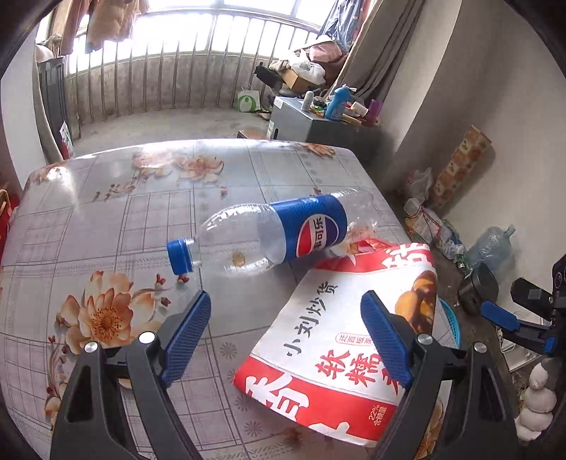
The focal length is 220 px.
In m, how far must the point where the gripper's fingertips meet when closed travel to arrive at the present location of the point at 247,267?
0.070

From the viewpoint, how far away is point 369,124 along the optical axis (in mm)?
1058

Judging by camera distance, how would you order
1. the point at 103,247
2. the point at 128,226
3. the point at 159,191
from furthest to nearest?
1. the point at 159,191
2. the point at 128,226
3. the point at 103,247

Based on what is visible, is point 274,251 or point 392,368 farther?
point 274,251

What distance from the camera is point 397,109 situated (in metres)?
1.050

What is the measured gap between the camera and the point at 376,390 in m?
0.098

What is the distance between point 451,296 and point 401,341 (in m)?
1.279

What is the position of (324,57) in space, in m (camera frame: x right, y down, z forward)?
(0.286, -1.253, 1.100)

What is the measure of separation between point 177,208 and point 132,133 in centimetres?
163.4

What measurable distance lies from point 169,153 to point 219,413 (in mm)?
372

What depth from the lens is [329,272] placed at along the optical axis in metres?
0.215

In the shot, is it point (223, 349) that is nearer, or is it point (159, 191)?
point (223, 349)

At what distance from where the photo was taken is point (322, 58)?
1.108m

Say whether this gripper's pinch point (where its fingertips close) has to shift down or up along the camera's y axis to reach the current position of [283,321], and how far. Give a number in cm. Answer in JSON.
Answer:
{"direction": "down", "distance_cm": 4.1}

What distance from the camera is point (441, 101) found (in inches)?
34.15

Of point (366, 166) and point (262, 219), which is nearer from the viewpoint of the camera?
point (262, 219)

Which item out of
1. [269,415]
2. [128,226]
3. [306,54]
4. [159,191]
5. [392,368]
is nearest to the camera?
[392,368]

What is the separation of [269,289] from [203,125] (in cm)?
169.3

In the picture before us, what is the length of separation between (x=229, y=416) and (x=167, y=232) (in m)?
0.200

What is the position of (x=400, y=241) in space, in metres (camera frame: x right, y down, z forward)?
(0.192, 0.007, 0.317)

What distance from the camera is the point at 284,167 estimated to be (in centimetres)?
36.0

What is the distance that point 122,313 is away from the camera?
0.506ft

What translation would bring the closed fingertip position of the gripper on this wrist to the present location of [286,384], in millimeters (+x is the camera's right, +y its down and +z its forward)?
(3, 71, 1)

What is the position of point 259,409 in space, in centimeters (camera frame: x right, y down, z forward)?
(-1.9, 14.1, 13.6)

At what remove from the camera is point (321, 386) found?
119mm

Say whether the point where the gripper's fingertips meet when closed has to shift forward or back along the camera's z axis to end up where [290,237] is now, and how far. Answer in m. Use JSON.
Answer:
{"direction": "forward", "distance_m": 0.066}

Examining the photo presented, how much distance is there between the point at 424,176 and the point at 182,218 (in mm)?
1534
